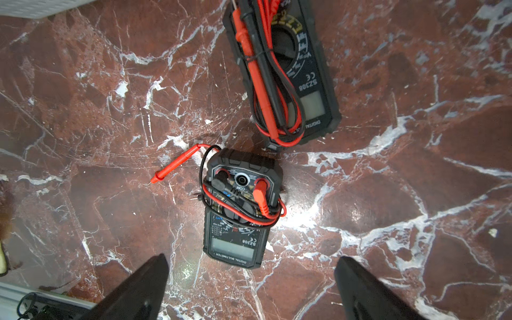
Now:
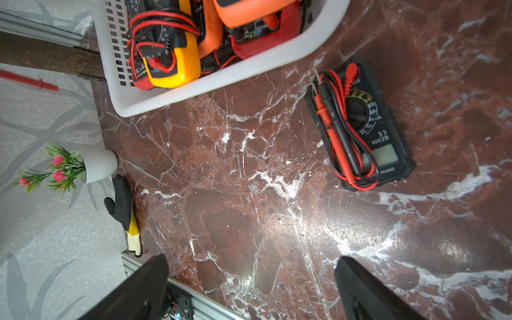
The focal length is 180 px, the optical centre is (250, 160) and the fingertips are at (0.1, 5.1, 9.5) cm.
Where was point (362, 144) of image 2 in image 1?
[287, 86]
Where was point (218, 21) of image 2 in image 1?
out of view
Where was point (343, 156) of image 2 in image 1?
[265, 102]
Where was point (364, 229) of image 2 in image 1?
[292, 197]
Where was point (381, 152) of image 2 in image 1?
[308, 101]
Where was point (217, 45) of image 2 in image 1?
out of view
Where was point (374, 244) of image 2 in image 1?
[301, 212]
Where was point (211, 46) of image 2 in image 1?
out of view
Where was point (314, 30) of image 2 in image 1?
out of view
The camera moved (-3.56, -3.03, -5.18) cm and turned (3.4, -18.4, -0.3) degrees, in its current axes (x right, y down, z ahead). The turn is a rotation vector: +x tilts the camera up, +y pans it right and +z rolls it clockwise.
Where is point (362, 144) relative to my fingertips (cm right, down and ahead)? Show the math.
In image 1: (287, 86)
Lens distortion: small
With the camera's turn undone = (287, 86) rotated by (-3.4, 18.4, 0.3) degrees = (353, 90)
Disparity in y = 90 - 144 = -54 px
Pixels from centre = 90 - 160 = -70 px
Depth = (focal length × move down - pixels from centre × move ahead) / disparity = (180 × (-3.03) - (-70) × (-5.18)) / (-54) = (-545.4 - 362.6) / (-54) = -908 / (-54) = 16.8 cm
Right of the camera = (x - centre x) × depth / focal length = (362 - 250) × 16.8 / 180 = 10.5 cm
Down from the camera = (y - centre y) × depth / focal length = (144 - 160) × 16.8 / 180 = -1.5 cm
From the fingertips = (right, down, depth) - fingertips = (10.5, -1.5, 16.8) - (0.1, 5.1, 9.5) = (10.4, -6.6, 7.3) cm
Between the fingers? no
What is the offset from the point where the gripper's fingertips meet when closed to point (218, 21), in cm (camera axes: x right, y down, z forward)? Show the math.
In image 1: out of view, so can't triangulate
Estimated depth ≈ 19.9 cm
Right of the camera ≈ -3.5 cm
Down from the camera ≈ -14.4 cm
From the fingertips = (right, down, depth) - fingertips = (-3.5, -14.4, 19.9) - (0.1, 5.1, 9.5) = (-3.6, -19.5, 10.4) cm
Between the fingers? no
